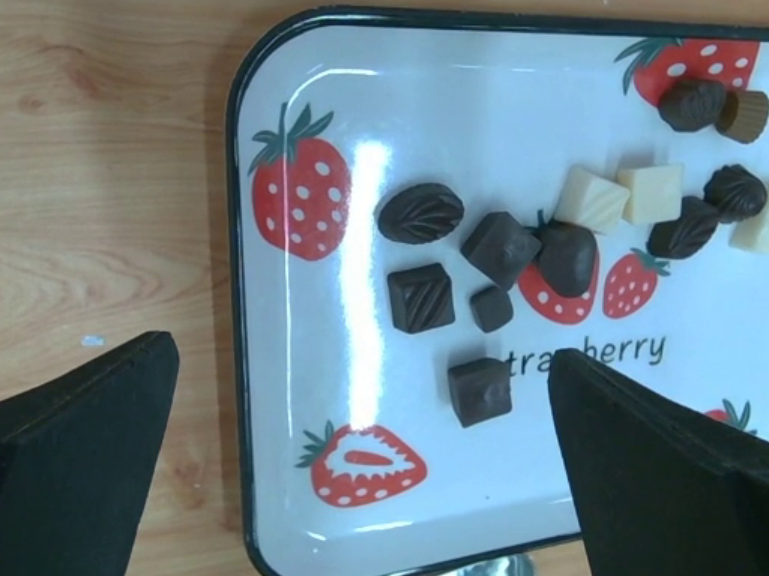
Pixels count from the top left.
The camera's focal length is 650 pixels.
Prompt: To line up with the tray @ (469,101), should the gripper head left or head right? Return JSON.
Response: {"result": "right"}

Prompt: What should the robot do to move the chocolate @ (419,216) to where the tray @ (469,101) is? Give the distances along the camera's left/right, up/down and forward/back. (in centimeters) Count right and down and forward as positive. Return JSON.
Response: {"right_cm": 2.1, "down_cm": -5.0, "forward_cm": 0.4}

